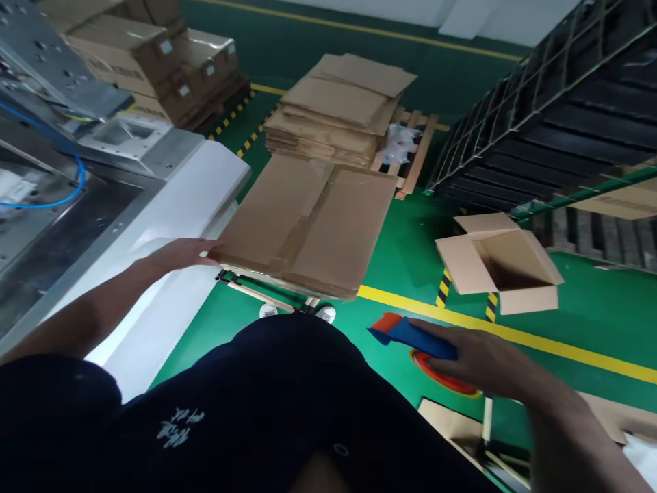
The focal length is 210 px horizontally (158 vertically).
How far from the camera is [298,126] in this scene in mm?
1427

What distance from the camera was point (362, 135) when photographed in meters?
1.46

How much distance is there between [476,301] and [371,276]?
2.719ft

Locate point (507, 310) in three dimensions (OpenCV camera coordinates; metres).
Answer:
(1.054, 0.509, 1.520)

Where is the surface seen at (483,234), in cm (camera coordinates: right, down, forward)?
(93.6, -10.3, 153.2)

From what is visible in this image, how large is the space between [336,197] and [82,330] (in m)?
0.57

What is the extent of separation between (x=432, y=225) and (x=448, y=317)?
0.92 m

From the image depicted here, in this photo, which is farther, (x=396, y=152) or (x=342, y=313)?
(x=396, y=152)

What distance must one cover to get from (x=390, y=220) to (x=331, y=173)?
4.521 ft

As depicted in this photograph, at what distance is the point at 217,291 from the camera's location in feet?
4.07

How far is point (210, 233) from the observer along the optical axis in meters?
0.60

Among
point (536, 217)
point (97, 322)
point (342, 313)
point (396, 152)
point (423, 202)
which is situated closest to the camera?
point (97, 322)

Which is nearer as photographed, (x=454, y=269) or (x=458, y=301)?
(x=454, y=269)

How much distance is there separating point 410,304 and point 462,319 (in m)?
0.30

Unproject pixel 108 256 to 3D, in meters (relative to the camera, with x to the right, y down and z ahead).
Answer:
(-0.499, 0.031, 0.407)

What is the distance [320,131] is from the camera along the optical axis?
1.43 metres

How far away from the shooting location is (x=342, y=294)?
0.48 metres

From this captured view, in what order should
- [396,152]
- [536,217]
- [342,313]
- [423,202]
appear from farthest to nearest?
[536,217]
[423,202]
[396,152]
[342,313]

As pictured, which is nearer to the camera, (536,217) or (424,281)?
(424,281)

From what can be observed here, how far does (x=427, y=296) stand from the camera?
1.70 meters

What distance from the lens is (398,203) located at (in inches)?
74.67

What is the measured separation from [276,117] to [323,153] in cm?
47.6

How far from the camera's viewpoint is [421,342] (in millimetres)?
352
